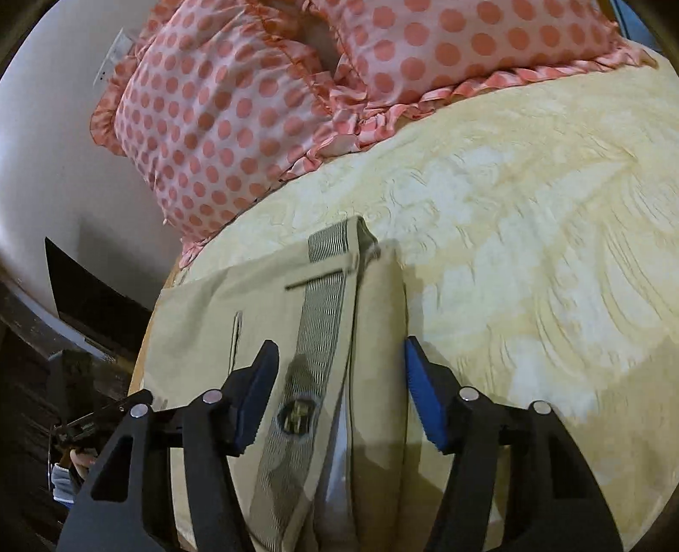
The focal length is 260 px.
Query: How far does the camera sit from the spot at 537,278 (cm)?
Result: The spot at 537,278 sits about 9.0 centimetres away.
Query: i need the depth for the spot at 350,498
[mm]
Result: I'd estimate 67 millimetres.
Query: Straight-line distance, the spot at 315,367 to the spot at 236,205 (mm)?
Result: Roughly 365 millimetres.
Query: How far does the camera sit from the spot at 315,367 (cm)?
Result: 11.2 centimetres, roughly.
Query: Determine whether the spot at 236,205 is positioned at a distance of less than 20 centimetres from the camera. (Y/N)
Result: N
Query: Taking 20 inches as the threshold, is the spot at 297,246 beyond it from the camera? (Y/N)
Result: N
